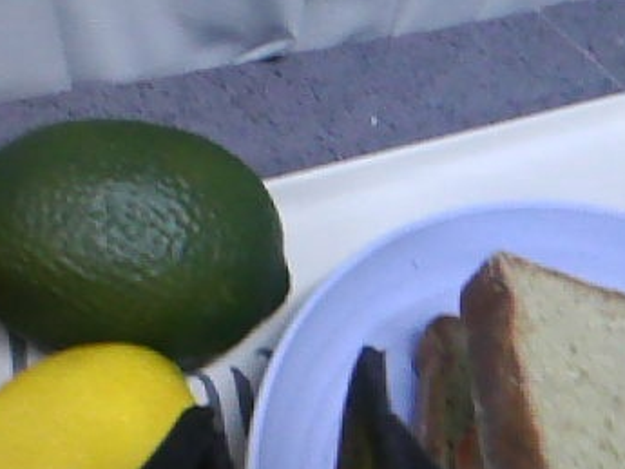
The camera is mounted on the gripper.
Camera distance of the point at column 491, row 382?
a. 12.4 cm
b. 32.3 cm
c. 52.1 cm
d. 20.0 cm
d
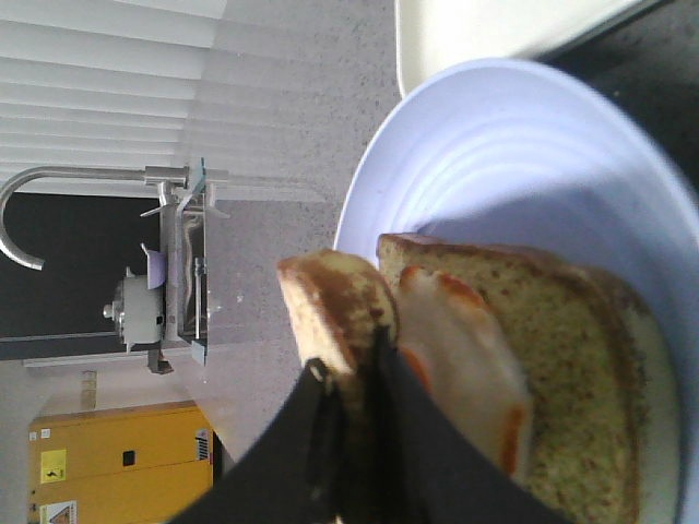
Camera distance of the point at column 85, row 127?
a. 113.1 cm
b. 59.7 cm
a
